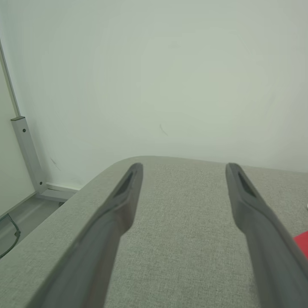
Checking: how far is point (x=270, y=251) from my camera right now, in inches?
2.3 in
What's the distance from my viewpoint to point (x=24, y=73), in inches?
27.9 in
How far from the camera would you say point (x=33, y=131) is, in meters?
0.800 m
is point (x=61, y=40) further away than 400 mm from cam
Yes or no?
Yes
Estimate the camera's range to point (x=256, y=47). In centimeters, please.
45.7 cm
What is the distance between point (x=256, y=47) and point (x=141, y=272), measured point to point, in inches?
20.2 in
